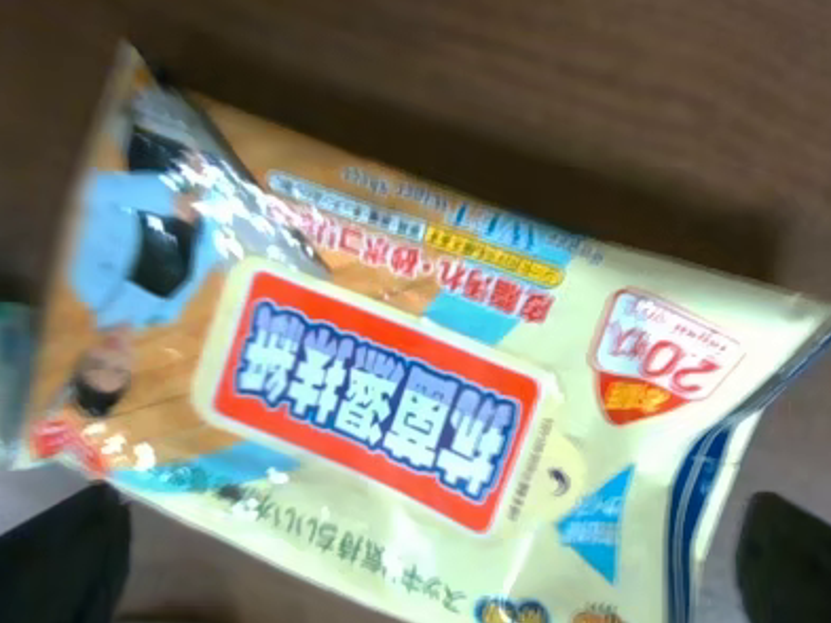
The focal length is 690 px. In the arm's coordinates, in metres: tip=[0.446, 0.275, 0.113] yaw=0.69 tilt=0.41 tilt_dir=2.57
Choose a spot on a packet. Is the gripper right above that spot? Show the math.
Packet: at (423, 391)
Going straight down, the gripper lands at: (472, 394)
Gap right in the picture ≈ -0.013 m
Gap up in the picture ≈ -0.001 m
Picture right, in the arm's axes = (cos(yaw), sin(yaw)) = (cos(0.69), sin(0.69)) = (0.771, 0.637)
Picture up, in the arm's axes = (-sin(yaw), cos(yaw)) = (-0.637, 0.771)
Move = gap right × picture right + gap up × picture up = -0.013 × (0.771, 0.637) + (-0.001) × (-0.637, 0.771) = (-0.009, -0.009) m
New position = tip + move = (0.446, 0.275) + (-0.009, -0.009) = (0.437, 0.266) m
Length of the move = √((-0.009)² + (-0.009)²) = 0.013 m
Lined up (within 0.02 m)? 0.013 < 0.02, so yes
